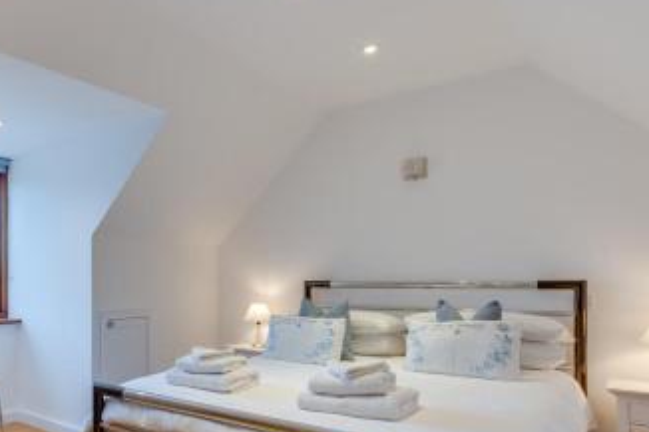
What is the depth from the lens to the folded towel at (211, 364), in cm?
249.2
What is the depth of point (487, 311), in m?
2.98
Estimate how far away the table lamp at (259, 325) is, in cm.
417.6
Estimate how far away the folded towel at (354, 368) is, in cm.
211.1
